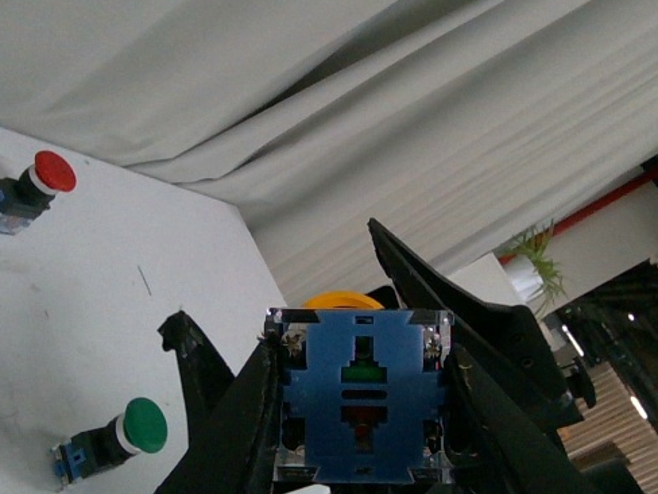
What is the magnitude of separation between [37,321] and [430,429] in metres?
0.409

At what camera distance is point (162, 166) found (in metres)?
0.697

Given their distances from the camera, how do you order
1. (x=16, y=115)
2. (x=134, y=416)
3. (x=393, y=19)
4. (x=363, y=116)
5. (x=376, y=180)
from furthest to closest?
1. (x=376, y=180)
2. (x=363, y=116)
3. (x=393, y=19)
4. (x=16, y=115)
5. (x=134, y=416)

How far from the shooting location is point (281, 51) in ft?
1.867

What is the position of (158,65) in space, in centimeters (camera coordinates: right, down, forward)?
(-16.3, -17.3, 50.1)

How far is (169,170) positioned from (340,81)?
257mm

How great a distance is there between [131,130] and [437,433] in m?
0.569

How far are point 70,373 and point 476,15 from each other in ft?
1.916

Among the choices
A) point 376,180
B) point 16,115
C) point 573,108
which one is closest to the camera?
point 16,115

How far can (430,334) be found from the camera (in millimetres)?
94

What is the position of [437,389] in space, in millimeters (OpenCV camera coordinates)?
(18, 24, 92)

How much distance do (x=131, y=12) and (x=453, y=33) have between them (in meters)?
0.440

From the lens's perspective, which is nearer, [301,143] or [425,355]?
[425,355]

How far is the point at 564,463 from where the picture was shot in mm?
73

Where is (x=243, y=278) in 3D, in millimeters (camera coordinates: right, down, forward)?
(-134, 49, 837)

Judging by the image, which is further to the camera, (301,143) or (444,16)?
(301,143)

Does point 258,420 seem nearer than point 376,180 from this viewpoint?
Yes

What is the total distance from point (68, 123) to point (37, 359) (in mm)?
249

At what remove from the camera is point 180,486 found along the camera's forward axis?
0.212ft

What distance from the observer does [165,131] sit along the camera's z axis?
0.616 m

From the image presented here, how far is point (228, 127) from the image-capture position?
68.6 cm

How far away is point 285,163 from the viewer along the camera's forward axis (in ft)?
2.707

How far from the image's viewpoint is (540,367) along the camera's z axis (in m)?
0.200
